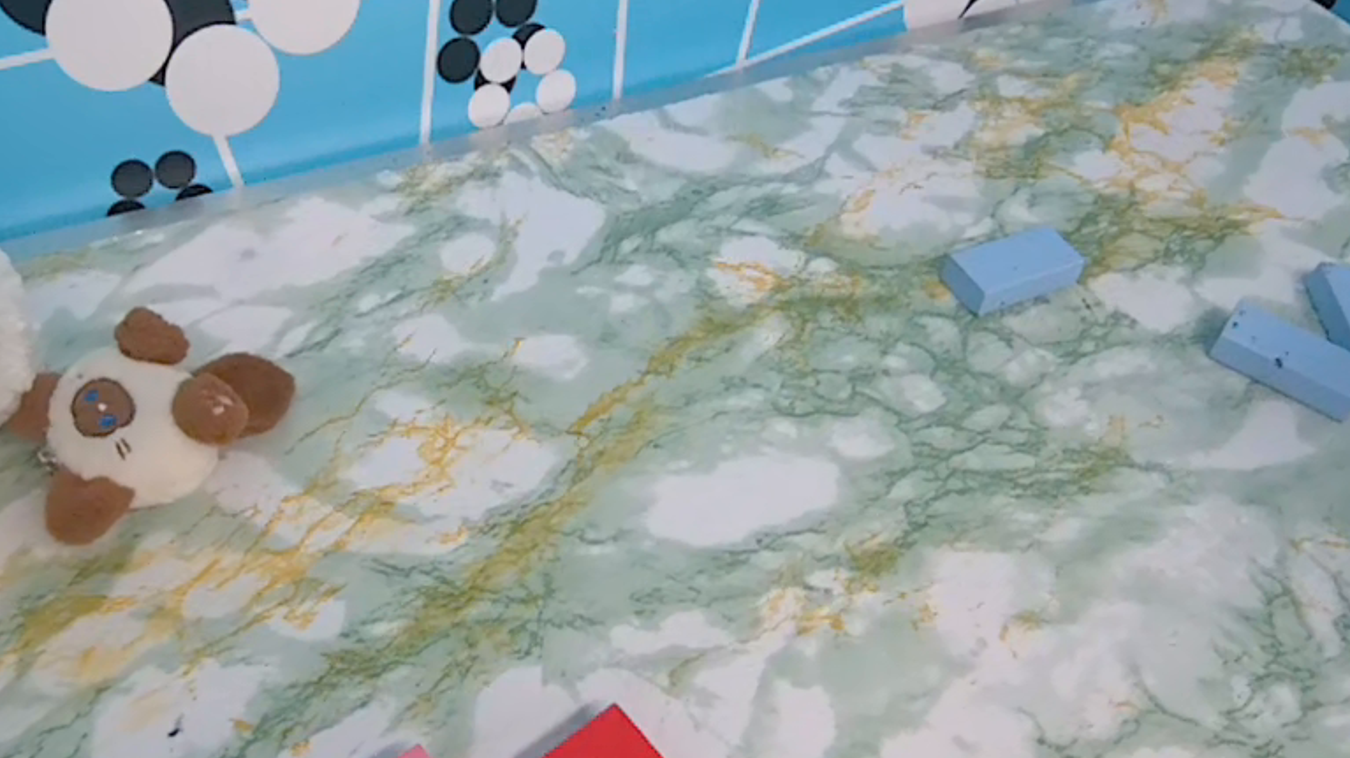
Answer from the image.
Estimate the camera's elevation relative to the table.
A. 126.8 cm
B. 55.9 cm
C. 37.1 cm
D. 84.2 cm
C
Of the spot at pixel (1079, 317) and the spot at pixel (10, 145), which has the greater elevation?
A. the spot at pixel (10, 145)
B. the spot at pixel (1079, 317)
A
